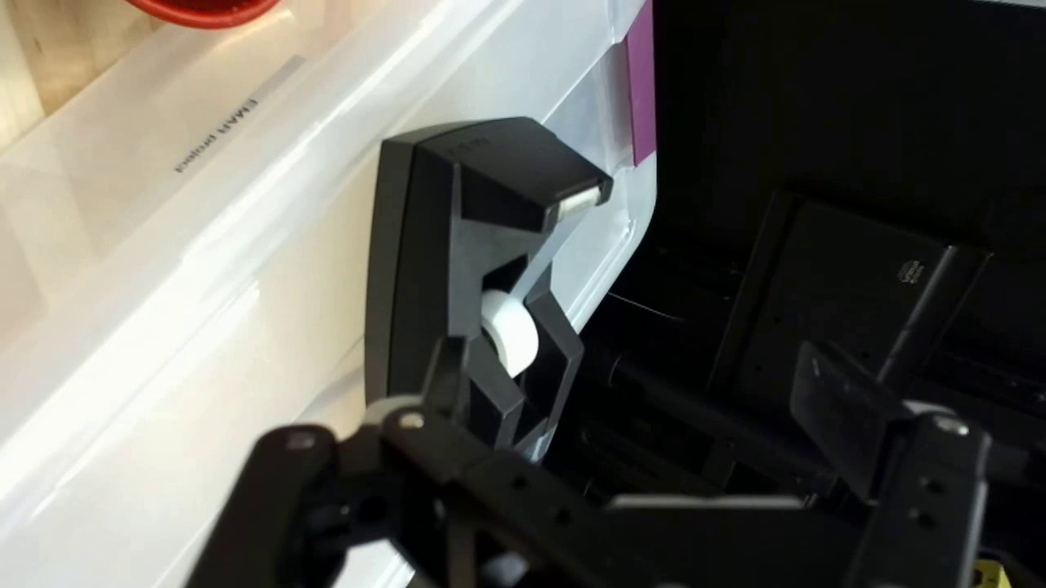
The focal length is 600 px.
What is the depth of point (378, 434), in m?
0.112
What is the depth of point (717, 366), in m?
0.781
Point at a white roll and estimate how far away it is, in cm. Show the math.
Pixel: (507, 321)
Endpoints: (490, 290), (529, 365)
Apparent size = sqrt((529 - 490)**2 + (365 - 290)**2) = 85 px
Real size ~ 3.4 cm
Depth = focal length * real size / apparent size = 600 * 3.4 / 85 = 24.0 cm
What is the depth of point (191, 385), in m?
0.188
